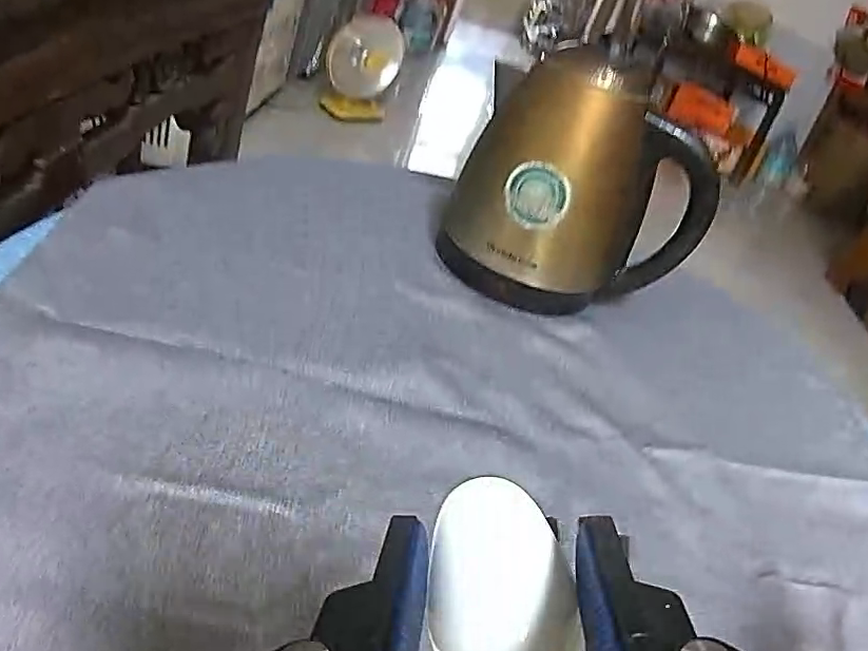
[request] 14 cm of clearance, enough for the brass electric kettle seen at <544, 214>?
[reply] Nope
[request] Now find how far the white spoon seen at <503, 595> is from the brass electric kettle seen at <544, 214>. Measure in cm. No need to be exact.
[reply] 41 cm
[request] Need the farther of the white spoon seen at <503, 595> and the brass electric kettle seen at <544, 214> from the camera.
[reply] The brass electric kettle
